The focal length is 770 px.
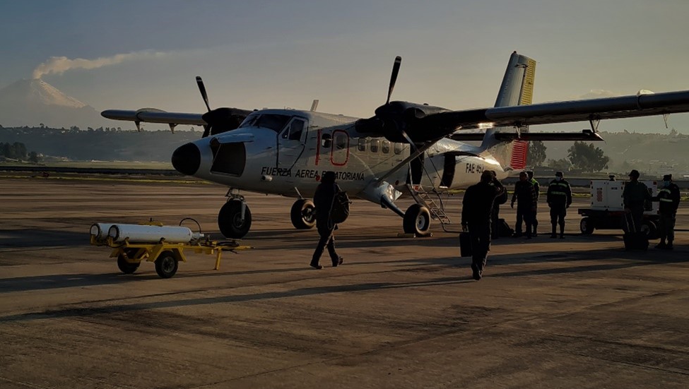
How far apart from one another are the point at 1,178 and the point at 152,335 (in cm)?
6200

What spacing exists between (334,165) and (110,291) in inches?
463

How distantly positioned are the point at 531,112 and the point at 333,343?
14.8 m

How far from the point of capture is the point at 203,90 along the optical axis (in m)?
25.1

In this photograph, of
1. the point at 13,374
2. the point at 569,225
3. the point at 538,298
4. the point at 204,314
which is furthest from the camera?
the point at 569,225

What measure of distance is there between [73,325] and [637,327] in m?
6.75

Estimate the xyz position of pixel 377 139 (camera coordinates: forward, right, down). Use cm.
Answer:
(2336, 100, -168)

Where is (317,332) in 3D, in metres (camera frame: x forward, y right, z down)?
(8.82, -0.31, 1.58)

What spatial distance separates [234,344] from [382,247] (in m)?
11.6

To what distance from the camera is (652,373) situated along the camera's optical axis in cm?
739

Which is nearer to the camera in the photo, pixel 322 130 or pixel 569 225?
pixel 322 130

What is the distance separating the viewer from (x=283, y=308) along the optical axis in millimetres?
10303

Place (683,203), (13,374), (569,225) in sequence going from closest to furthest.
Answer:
(13,374), (569,225), (683,203)

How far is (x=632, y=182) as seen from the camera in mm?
20315

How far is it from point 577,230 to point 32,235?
18.5 metres

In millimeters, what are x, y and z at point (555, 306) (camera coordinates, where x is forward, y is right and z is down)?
(11096, 2986, 1594)

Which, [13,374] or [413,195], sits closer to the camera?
[13,374]

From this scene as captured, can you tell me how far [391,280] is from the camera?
1340cm

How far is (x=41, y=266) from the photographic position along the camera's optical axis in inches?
530

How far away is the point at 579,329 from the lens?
31.0ft

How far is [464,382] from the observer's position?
6.80 m

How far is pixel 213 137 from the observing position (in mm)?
19177

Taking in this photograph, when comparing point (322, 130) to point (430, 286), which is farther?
point (322, 130)
